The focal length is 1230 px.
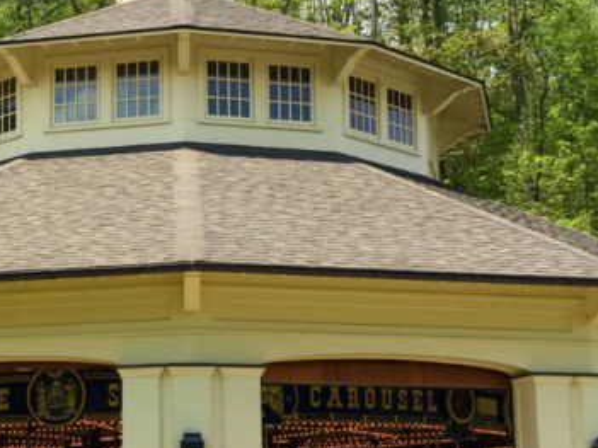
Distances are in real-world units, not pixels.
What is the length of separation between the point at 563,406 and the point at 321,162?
508 cm

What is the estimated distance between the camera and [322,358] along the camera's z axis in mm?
13459

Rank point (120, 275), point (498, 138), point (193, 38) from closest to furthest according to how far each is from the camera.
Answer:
1. point (120, 275)
2. point (193, 38)
3. point (498, 138)

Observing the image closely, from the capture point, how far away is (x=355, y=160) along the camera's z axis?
17.7 meters

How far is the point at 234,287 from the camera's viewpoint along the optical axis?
511 inches

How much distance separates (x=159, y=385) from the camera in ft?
41.7

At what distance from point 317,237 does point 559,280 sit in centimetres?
262

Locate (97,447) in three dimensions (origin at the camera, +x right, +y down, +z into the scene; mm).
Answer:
(-3247, 3605, 19447)

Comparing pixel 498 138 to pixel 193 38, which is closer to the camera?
pixel 193 38

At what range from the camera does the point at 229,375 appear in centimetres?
1279

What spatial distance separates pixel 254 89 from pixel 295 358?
579 centimetres

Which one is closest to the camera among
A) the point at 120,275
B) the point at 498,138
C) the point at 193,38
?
the point at 120,275

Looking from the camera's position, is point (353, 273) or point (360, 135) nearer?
point (353, 273)

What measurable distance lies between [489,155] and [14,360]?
2987cm

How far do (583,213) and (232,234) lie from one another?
91.0ft

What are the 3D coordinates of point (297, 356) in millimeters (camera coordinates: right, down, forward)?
(-24, 1428, 13139)

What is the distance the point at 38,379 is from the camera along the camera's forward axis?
14.0 metres

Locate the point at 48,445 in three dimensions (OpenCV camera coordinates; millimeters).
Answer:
(-3958, 3499, 18966)

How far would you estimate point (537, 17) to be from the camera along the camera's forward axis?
42.6 m

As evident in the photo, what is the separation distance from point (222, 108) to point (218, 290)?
5.25 meters

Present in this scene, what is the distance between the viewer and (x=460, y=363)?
14.0 m

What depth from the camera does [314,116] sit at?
17956 mm

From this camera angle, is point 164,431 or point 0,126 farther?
point 0,126
